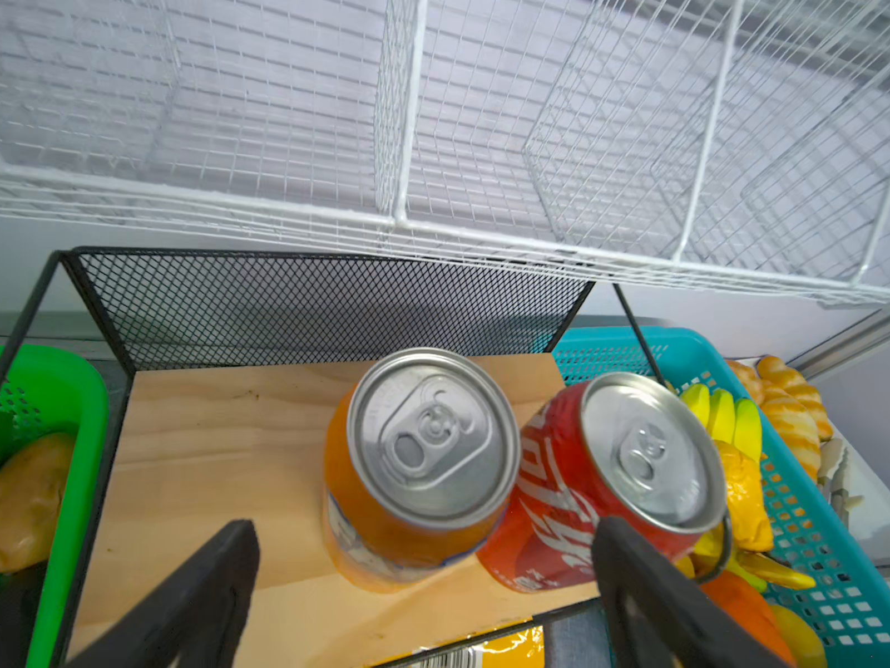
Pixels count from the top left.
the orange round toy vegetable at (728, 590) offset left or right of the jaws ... right by 25.0 cm
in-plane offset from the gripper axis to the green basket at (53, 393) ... left by 27.8 cm; down by 8.3 cm
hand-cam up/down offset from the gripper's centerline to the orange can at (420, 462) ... up by 0.8 cm
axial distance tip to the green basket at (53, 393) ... 17.8 cm
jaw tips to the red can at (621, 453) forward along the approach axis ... 3.3 cm
